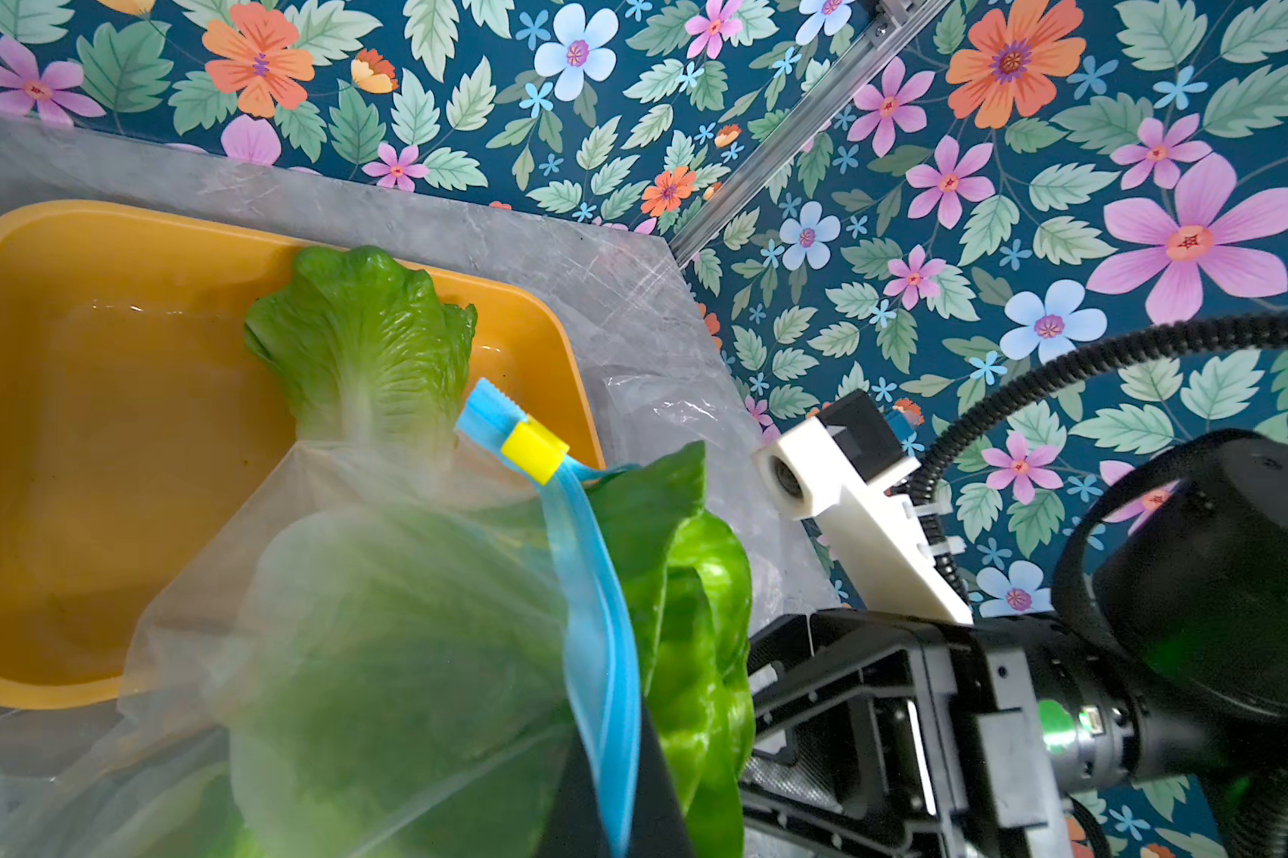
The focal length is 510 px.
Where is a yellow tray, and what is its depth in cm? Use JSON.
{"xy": [110, 427], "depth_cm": 29.8}
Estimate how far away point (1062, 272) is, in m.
0.523
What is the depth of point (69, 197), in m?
0.339
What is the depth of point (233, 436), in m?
0.334
